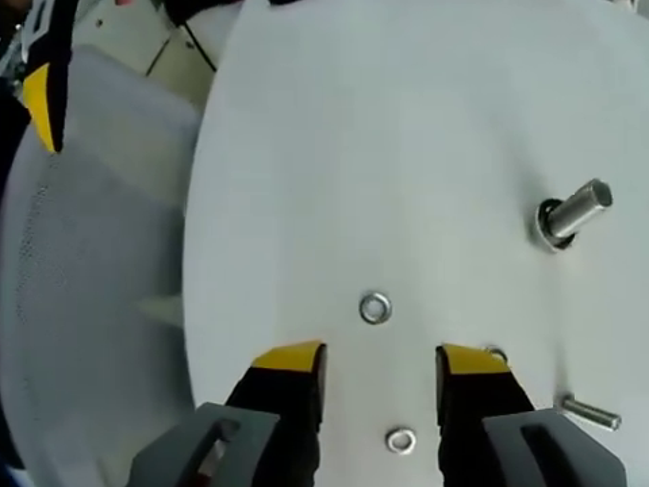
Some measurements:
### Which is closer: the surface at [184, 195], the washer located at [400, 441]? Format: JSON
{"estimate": "washer located at [400, 441]"}

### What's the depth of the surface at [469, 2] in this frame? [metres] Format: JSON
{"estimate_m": 0.23}

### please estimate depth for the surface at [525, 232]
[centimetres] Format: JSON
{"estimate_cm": 15}

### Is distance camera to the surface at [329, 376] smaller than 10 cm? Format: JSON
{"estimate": false}

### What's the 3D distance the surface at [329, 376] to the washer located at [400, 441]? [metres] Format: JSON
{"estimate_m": 0.06}

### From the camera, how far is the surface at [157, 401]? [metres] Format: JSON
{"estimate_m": 0.18}

